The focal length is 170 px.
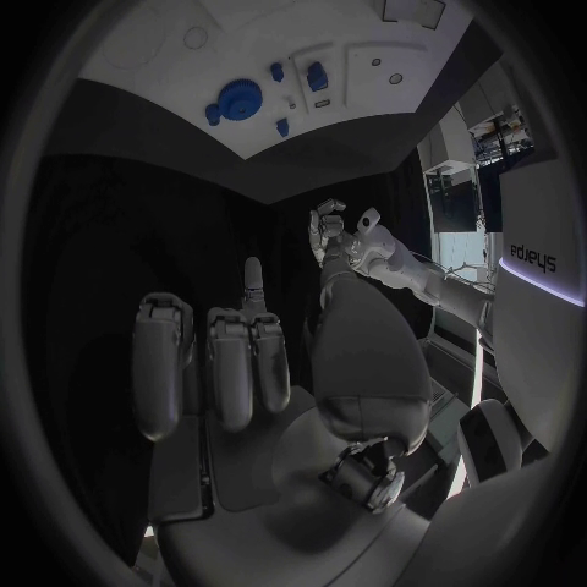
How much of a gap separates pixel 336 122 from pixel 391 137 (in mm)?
186

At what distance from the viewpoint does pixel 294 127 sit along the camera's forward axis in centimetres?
25.7

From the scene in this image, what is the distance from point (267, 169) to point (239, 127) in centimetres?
18.7

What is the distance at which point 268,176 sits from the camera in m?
0.448

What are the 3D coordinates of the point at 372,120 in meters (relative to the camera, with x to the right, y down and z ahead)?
(0.176, -0.292, 0.249)

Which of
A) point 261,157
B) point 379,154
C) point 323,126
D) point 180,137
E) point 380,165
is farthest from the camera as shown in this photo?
point 380,165

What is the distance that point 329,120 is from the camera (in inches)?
9.64

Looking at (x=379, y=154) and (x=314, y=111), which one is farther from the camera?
(x=379, y=154)

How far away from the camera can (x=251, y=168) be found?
1.211 ft

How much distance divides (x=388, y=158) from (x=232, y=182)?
508 mm

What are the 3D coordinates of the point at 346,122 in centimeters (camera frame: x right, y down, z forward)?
(11.8, -28.0, 25.8)

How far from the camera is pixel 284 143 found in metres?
0.304

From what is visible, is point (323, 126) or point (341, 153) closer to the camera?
point (323, 126)

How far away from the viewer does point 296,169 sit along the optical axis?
1.455 ft

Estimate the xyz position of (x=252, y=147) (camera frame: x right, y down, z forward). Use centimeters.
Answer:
(-7.6, -24.1, 28.6)

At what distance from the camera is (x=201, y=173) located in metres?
0.308

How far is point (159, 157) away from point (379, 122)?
443mm

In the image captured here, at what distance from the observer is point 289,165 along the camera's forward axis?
0.411 meters

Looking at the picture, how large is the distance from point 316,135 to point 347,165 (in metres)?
0.238

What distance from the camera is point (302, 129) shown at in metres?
0.265

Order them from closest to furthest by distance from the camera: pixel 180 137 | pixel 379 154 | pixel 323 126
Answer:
pixel 180 137, pixel 323 126, pixel 379 154

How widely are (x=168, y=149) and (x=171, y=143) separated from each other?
0.053 ft
